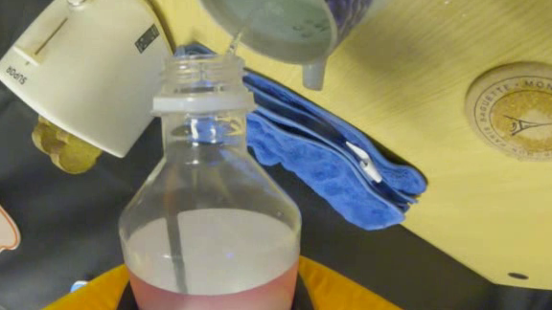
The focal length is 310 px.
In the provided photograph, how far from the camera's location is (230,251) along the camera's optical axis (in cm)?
8.4

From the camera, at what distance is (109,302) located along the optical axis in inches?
3.47

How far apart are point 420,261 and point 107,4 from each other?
26.52 inches

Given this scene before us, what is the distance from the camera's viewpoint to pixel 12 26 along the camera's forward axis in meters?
0.289

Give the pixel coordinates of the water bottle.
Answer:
[211, 249]

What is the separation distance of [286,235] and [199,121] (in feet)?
0.162

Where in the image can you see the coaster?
[530,111]

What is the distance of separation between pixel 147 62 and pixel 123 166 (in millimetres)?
188

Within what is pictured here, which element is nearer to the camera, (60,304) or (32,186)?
(60,304)

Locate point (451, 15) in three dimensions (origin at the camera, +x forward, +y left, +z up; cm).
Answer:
(13.7, -10.6, 8.4)

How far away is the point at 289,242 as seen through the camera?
9.7cm

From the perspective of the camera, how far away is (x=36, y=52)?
201 millimetres

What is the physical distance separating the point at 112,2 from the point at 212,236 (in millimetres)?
291

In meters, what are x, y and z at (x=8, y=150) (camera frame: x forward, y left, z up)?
(0.311, 0.373, -0.001)

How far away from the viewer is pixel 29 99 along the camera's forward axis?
199 millimetres

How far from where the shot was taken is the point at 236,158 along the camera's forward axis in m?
0.097

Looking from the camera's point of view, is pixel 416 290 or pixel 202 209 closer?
pixel 202 209

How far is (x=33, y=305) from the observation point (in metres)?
0.331

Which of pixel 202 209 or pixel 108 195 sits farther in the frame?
pixel 108 195
